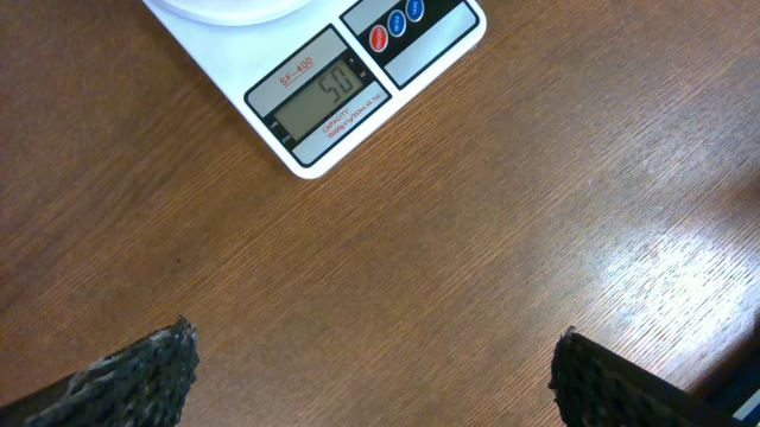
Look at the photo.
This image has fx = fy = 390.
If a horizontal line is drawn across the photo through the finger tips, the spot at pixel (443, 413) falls below it.
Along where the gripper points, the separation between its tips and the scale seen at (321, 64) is 16.9 centimeters.
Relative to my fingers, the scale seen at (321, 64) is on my left.
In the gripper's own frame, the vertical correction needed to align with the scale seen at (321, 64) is 5.2 centimeters up.
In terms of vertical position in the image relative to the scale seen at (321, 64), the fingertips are further down.
